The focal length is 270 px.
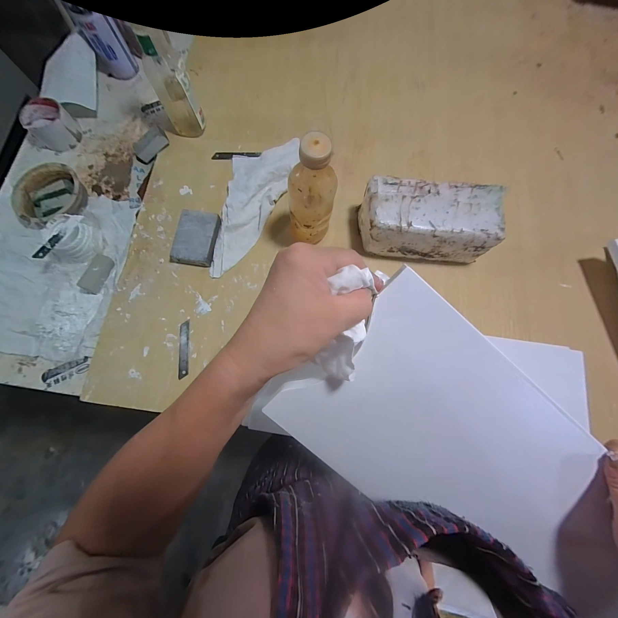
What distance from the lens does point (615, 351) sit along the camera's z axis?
475 millimetres

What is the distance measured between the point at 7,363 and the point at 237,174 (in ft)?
1.749

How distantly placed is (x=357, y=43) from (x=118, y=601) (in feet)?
3.184

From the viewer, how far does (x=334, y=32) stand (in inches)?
25.32

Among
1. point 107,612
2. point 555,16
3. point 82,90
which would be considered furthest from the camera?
point 555,16

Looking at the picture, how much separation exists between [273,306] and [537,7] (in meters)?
1.069

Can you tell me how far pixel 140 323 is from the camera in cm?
47.7

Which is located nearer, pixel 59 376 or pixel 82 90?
pixel 59 376

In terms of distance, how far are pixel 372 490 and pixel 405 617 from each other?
114 mm

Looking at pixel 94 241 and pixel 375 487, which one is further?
pixel 94 241

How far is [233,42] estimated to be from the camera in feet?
2.053

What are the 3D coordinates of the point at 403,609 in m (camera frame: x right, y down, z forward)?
(0.059, 0.188, 0.167)

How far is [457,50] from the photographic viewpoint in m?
0.636

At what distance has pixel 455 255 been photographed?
47.1 centimetres

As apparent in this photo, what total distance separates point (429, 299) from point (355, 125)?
0.536 meters

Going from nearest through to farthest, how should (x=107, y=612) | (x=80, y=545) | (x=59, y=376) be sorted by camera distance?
(x=107, y=612) < (x=80, y=545) < (x=59, y=376)

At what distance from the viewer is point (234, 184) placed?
0.526m

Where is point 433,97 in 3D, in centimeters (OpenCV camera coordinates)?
(28.1, -47.7, 60.4)

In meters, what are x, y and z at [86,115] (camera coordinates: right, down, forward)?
(-0.490, -0.427, 0.589)

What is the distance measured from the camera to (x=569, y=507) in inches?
9.57

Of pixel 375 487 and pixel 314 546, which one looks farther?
pixel 375 487

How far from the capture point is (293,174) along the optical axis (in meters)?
0.364

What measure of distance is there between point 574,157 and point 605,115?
15.6 centimetres
